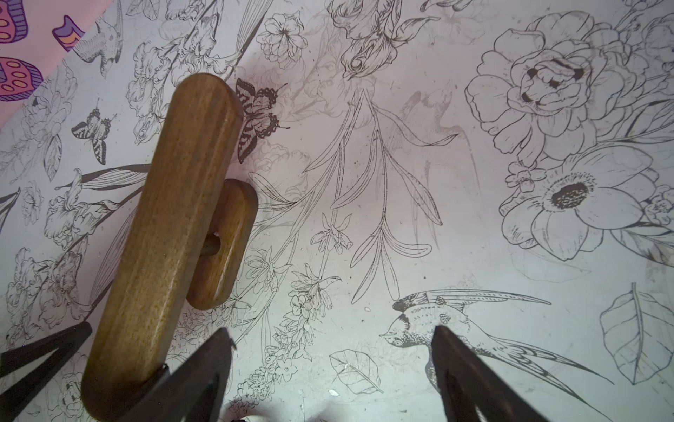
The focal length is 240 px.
Moving forward 6 cm along where it's aimed, does the hand stay short of the stand seen at (171, 219)?
Answer:
Yes
How far apart sideways are the gripper tips and the stand seen at (171, 219), and in what direction?
Answer:
11.3 cm left
How far is the stand seen at (171, 219) from the tool's pointing line, up or down, in the wrist camera image?
Answer:
0.6 cm up
